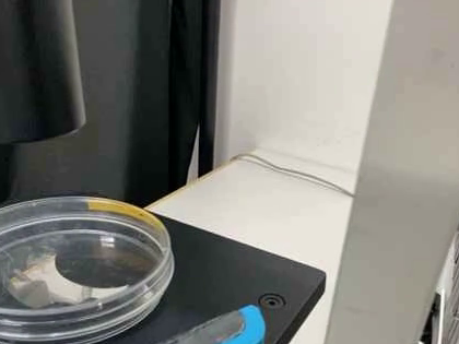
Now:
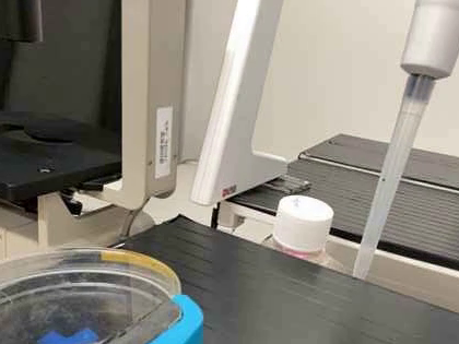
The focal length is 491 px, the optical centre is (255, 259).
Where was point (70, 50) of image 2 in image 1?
[88, 25]
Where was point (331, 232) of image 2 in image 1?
out of view
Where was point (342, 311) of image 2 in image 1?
out of view
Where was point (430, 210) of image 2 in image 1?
out of view
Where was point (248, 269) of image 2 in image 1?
out of view
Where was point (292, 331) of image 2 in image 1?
out of view
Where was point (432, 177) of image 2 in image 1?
out of view
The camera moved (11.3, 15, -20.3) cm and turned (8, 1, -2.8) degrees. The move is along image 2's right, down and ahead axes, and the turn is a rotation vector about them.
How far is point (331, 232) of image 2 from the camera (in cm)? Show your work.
Match in image 1: out of view, so can't triangulate
Estimated depth ≈ 39.0 cm
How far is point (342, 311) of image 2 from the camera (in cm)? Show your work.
Match in image 1: out of view, so can't triangulate
Estimated depth ≈ 26.6 cm
